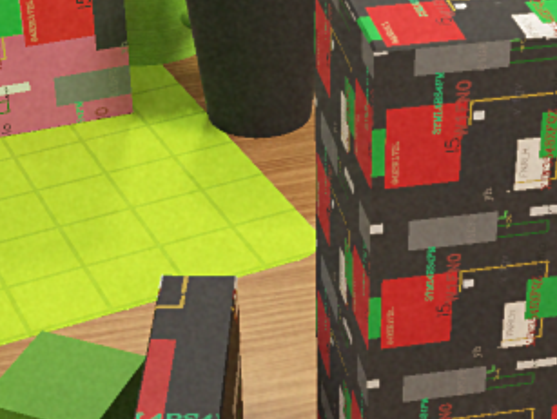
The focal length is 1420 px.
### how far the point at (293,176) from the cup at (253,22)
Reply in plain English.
Straight-line distance, the point at (293,176) to the cup at (253,22): 7.8 centimeters.

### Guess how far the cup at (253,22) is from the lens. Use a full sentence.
Measured from the camera, the cup at (253,22) is 69.0 centimeters away.

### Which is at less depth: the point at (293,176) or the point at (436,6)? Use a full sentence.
The nearer to the camera, of the point at (293,176) and the point at (436,6), is the point at (436,6).

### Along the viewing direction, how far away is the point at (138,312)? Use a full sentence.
The point at (138,312) appears at a camera distance of 61.0 centimeters.

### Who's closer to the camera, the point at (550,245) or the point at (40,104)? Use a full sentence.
The nearer to the camera, of the point at (550,245) and the point at (40,104), is the point at (550,245).

